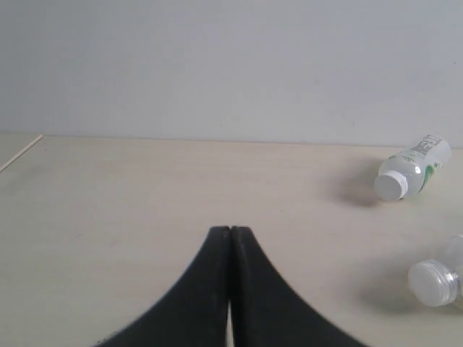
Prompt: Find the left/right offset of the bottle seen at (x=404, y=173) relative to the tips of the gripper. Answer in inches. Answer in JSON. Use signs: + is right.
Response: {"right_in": 9.4}

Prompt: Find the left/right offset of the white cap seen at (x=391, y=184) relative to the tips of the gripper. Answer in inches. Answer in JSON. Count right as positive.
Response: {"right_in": 8.6}

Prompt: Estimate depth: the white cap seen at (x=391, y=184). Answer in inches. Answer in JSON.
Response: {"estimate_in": 19.3}

